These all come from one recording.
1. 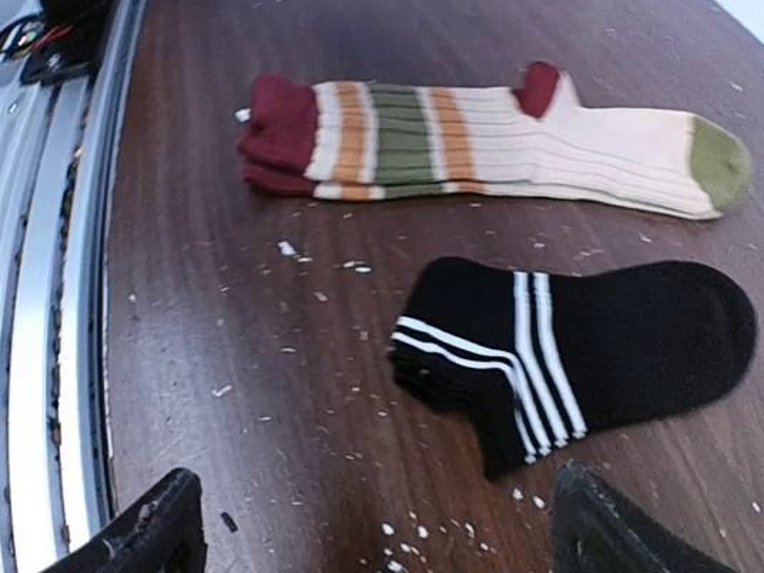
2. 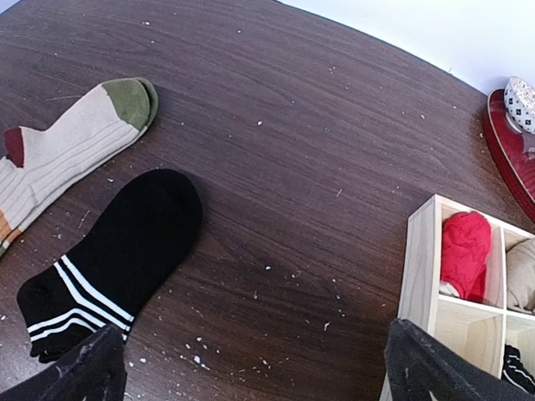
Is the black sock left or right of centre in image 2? Left
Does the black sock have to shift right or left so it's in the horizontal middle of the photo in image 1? Left
